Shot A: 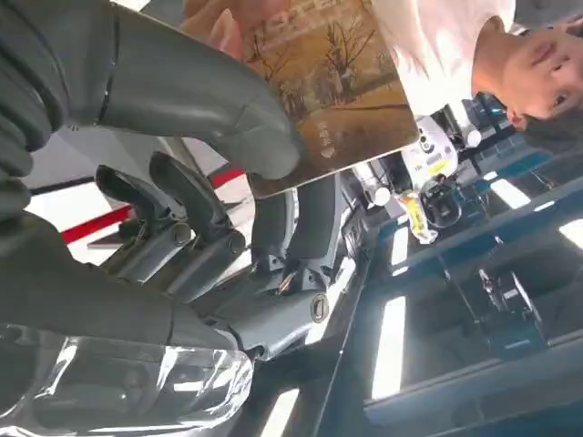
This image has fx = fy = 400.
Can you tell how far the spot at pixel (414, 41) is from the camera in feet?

2.5

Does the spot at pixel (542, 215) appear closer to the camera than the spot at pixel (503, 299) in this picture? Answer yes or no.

No.

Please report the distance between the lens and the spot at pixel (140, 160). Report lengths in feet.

4.2

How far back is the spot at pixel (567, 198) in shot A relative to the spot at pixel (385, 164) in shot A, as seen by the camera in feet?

6.4

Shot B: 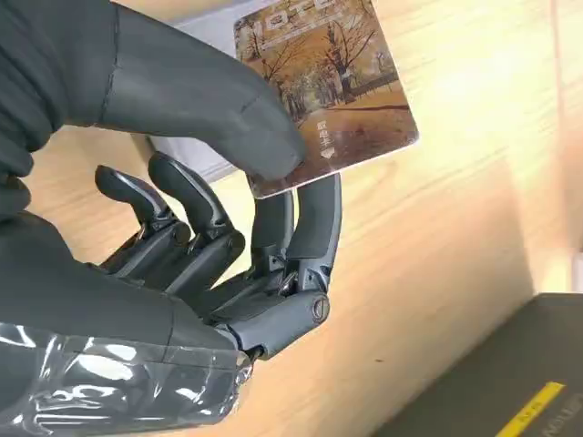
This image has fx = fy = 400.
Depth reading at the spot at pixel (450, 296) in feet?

1.3

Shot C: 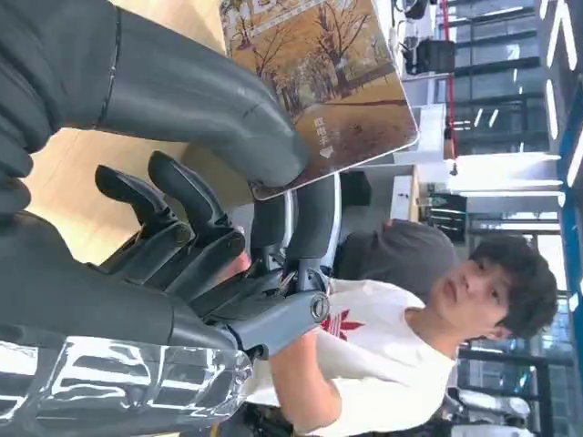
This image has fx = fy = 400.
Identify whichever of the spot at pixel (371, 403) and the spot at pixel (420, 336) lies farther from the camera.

spot at pixel (420, 336)

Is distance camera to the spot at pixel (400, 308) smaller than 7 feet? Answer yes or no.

Yes.

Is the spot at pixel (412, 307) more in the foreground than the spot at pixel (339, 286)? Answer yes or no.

Yes.

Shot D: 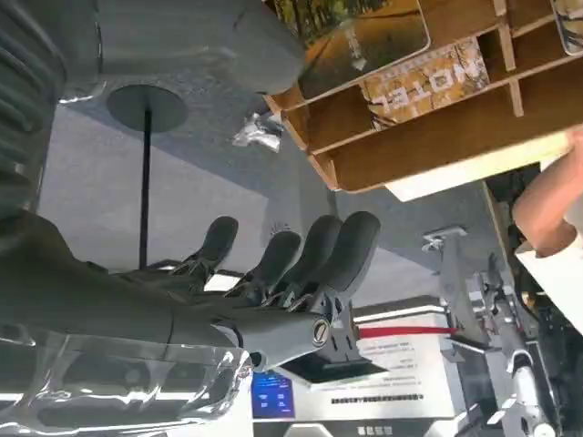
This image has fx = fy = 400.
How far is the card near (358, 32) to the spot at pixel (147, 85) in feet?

4.5

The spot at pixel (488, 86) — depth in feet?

0.6

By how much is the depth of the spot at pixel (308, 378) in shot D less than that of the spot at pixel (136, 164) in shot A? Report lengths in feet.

0.6

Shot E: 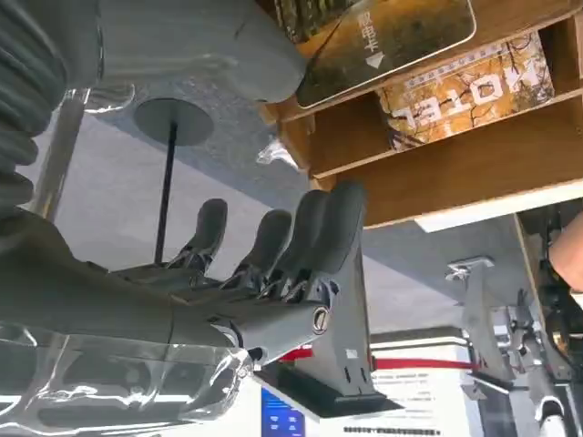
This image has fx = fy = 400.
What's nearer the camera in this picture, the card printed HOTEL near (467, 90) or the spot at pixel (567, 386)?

card printed HOTEL near (467, 90)

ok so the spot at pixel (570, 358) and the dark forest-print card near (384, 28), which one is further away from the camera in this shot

spot at pixel (570, 358)

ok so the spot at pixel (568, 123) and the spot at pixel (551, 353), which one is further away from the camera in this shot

spot at pixel (551, 353)

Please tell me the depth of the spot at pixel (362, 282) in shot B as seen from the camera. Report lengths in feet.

1.1

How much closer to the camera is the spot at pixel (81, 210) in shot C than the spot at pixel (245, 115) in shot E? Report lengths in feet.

3.3

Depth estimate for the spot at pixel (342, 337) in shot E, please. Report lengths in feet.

4.1

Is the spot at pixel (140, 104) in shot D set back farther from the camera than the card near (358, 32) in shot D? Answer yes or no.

Yes.

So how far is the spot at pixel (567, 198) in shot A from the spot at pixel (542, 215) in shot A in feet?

0.9

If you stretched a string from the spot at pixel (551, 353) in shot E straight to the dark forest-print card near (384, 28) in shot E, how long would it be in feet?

6.4

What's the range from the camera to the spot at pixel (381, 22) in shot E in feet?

0.4

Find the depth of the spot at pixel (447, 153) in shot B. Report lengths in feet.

1.1

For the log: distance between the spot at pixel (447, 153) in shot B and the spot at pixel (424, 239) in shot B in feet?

0.3

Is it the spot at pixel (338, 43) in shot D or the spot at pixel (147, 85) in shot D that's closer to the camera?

spot at pixel (338, 43) in shot D

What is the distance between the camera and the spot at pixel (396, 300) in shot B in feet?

1.2

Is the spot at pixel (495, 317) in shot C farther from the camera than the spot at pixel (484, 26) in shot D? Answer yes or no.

Yes.

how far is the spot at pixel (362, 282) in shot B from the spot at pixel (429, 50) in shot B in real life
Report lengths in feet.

0.6

